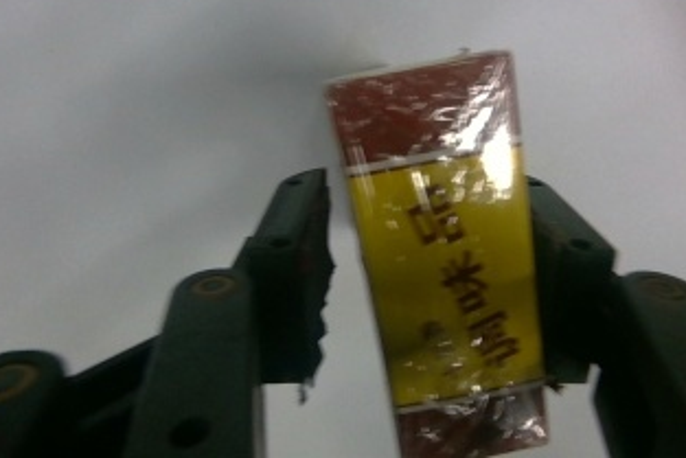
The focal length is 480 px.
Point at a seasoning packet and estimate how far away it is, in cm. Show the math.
Position in the image: (426, 117)
Opposite edges: (369, 274), (530, 245)
Size in pixels = sqrt((530 - 369)**2 + (274 - 245)**2) = 164 px
Actual size ~ 2.8 cm
Depth = focal length * actual size / size in pixels = 480 * 2.8 / 164 = 8.2 cm
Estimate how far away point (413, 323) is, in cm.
8.3
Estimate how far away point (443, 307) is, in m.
0.082
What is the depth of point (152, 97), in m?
0.171
